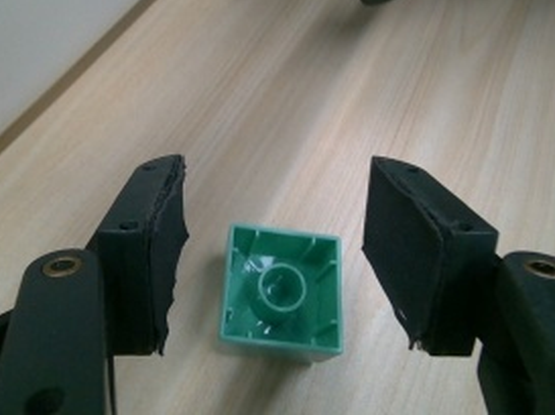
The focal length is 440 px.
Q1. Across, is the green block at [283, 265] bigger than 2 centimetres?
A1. Yes

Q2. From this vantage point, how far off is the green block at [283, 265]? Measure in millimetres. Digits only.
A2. 121

